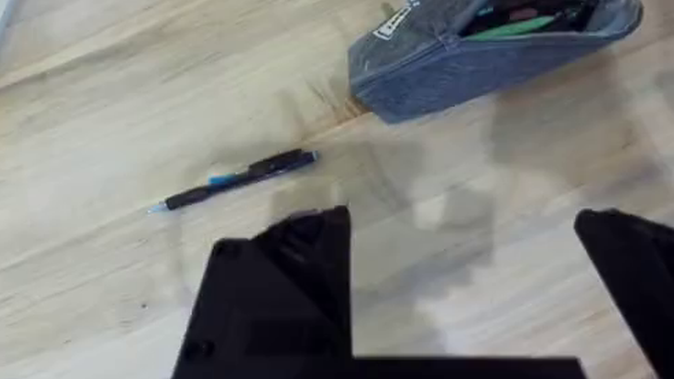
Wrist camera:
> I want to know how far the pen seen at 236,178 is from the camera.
42.3 centimetres
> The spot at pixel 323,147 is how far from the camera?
43.2 centimetres
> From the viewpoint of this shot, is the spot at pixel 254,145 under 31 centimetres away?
nope
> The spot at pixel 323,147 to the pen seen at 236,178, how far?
7.9 centimetres
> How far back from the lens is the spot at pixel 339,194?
43.3 centimetres
